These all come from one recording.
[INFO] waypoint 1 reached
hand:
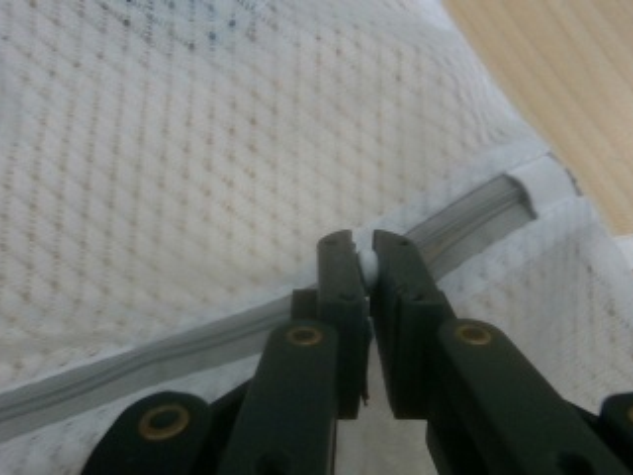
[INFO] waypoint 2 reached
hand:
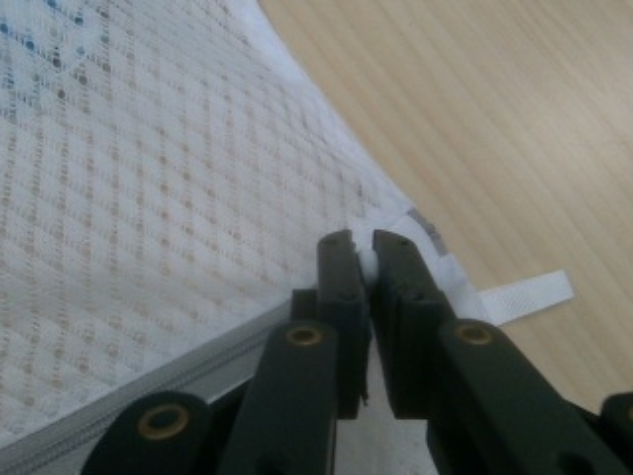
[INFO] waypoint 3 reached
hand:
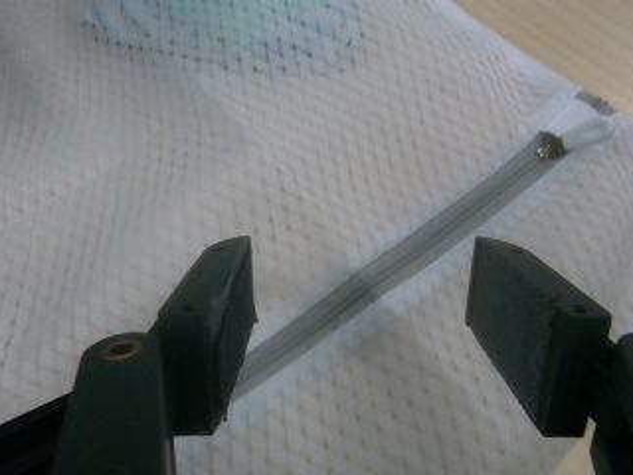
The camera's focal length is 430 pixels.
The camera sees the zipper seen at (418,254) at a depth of 16.6 centimeters.
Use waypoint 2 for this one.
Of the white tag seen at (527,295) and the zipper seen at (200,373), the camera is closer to the zipper.
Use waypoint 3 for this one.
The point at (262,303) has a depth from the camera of 15.9 centimeters.
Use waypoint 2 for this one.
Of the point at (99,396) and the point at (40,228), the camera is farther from the point at (40,228).
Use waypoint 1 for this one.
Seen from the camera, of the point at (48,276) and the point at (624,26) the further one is the point at (624,26).
